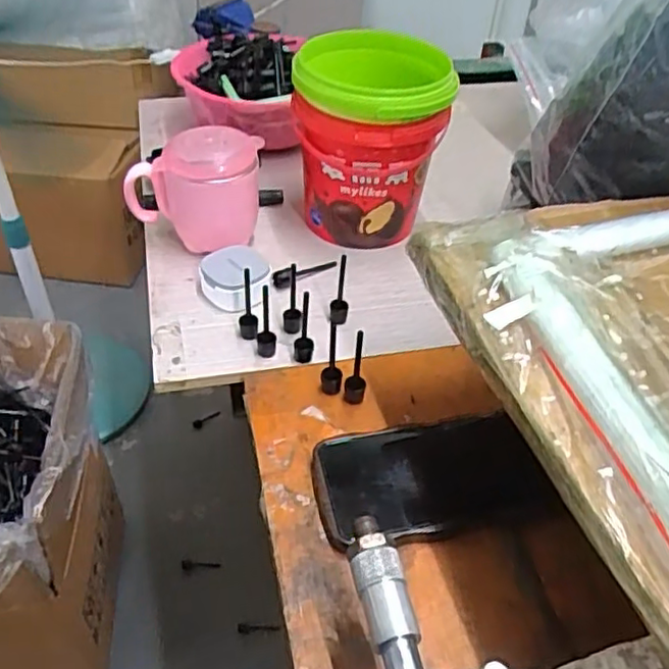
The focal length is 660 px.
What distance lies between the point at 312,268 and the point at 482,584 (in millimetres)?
305

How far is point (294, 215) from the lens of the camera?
2.117ft

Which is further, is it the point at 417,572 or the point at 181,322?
the point at 181,322

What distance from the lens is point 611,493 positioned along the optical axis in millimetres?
261

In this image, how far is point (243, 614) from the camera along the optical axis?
3.556 ft

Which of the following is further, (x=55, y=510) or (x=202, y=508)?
(x=202, y=508)

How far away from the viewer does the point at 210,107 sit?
679mm

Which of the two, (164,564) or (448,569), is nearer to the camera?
(448,569)

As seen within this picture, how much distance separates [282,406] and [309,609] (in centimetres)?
14.5

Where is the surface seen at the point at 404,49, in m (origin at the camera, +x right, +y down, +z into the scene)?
(0.062, -0.254, 0.592)

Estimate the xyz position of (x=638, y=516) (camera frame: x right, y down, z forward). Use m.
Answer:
(0.115, 0.069, 0.250)

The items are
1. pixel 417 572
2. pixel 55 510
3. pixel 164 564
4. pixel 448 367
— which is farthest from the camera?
pixel 164 564

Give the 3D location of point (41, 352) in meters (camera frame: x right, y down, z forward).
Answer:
(-0.400, 0.024, 0.901)

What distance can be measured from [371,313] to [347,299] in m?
0.023

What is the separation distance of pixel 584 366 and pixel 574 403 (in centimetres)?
1.8

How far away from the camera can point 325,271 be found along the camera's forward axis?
1.918 ft

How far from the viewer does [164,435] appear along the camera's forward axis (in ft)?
4.351

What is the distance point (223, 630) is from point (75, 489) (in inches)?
18.73

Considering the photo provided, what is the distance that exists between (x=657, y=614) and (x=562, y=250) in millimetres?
195

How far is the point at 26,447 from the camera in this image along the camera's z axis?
0.882m

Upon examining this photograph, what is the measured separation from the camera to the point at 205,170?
1.732 feet

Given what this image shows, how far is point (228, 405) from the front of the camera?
135.1 centimetres

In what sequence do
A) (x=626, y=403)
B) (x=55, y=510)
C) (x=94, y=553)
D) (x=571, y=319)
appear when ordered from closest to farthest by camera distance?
(x=626, y=403) → (x=571, y=319) → (x=55, y=510) → (x=94, y=553)
